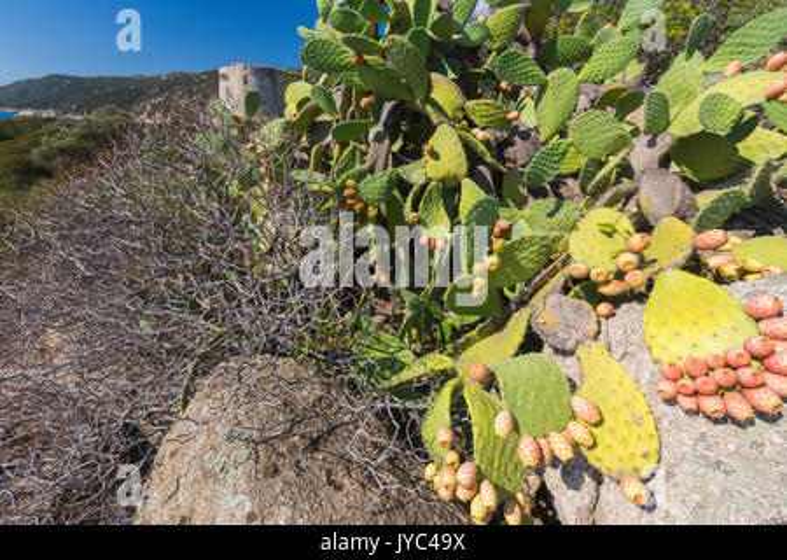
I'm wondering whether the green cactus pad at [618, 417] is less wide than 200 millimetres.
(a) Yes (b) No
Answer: a
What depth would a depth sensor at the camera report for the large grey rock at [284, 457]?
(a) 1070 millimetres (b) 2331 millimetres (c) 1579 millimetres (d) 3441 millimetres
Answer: a
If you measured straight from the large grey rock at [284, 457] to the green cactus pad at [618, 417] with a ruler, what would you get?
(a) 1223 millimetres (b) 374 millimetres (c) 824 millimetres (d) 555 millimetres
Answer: c
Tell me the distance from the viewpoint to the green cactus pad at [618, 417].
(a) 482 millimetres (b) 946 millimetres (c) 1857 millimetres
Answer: b
